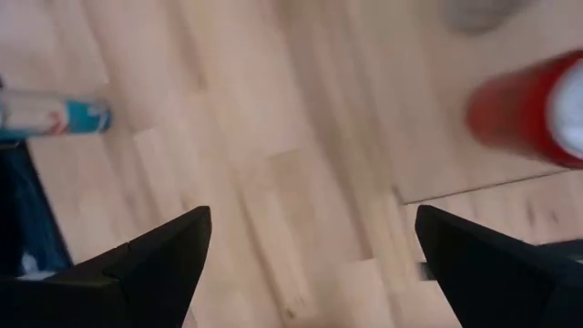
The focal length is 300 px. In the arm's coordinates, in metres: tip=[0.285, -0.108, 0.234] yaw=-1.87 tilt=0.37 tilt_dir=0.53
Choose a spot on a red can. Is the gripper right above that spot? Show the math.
Red can: at (528, 109)
Where the gripper would land: (357, 161)
Gap right in the image: about 0.099 m
Gap up in the image: about 0.044 m
Image right, in the arm's axes = (cos(yaw), sin(yaw)) = (cos(-1.87), sin(-1.87)) = (-0.295, -0.956)
Image up, in the arm's axes = (-sin(yaw), cos(yaw)) = (0.956, -0.295)
Move = gap right * image right + gap up * image up = 0.099 * (-0.295, -0.956) + 0.044 * (0.956, -0.295) = (0.013, -0.108) m
Goal = tip + move = (0.285, -0.108) + (0.013, -0.108) = (0.298, -0.216) m
Length of the move = sqrt(0.013^2 + (-0.108)^2) = 0.109 m
Lined up (within 0.02 m)? 0.109 >= 0.02, so no
